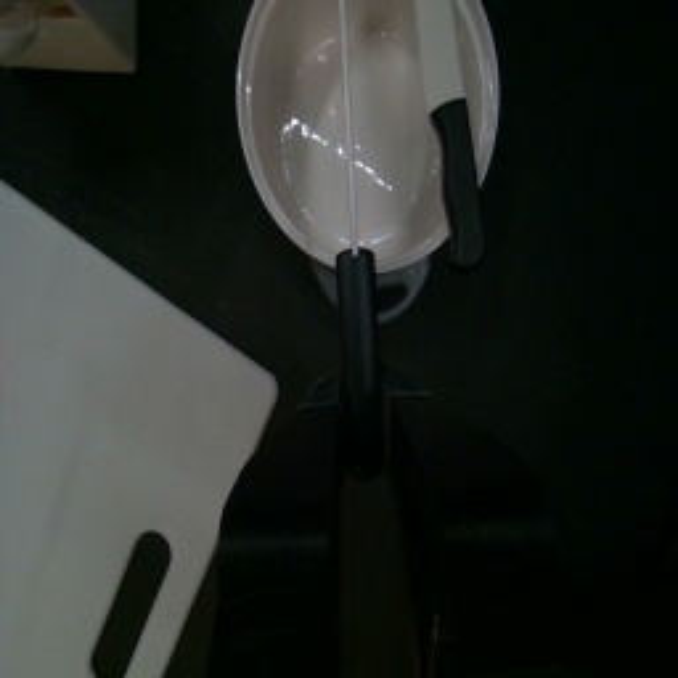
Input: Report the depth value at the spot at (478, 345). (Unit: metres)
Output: 0.240 meters
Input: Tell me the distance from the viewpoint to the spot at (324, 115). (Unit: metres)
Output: 0.218 meters
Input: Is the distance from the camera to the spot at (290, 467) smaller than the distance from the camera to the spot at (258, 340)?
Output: Yep
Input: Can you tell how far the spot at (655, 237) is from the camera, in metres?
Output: 0.236 meters
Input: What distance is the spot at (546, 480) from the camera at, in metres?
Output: 0.248 meters
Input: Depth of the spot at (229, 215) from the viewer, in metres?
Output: 0.232 meters
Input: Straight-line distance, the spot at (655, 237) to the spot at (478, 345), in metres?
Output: 0.112 meters
